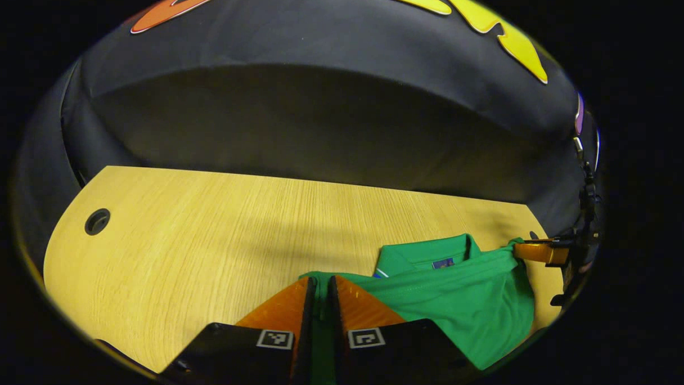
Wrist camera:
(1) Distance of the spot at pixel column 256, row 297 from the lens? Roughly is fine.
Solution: About 13 centimeters
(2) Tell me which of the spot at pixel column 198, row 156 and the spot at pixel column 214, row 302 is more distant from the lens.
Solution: The spot at pixel column 198, row 156
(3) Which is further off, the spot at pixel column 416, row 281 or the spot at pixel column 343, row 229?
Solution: The spot at pixel column 343, row 229
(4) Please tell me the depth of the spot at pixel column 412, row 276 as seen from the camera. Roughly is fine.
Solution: About 16 centimeters
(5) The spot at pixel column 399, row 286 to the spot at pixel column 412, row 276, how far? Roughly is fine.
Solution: About 2 centimeters
